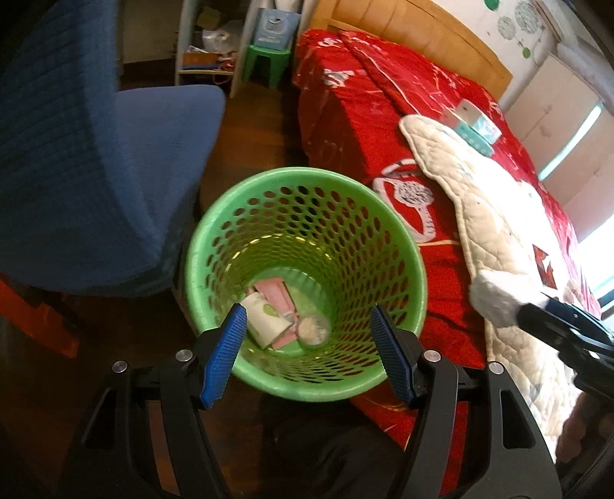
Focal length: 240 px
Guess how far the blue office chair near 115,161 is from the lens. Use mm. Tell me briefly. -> Somewhere near 229 millimeters.
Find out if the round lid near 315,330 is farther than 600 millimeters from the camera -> nope
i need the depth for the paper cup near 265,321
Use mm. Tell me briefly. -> Estimated at 363 millimeters.
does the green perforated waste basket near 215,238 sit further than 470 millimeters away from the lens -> nope
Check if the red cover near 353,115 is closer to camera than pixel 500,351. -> nope
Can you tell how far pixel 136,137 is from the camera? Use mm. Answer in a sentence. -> The depth is 258 millimeters.
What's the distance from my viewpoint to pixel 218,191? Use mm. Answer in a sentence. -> The camera is 806 millimeters from pixel 218,191.
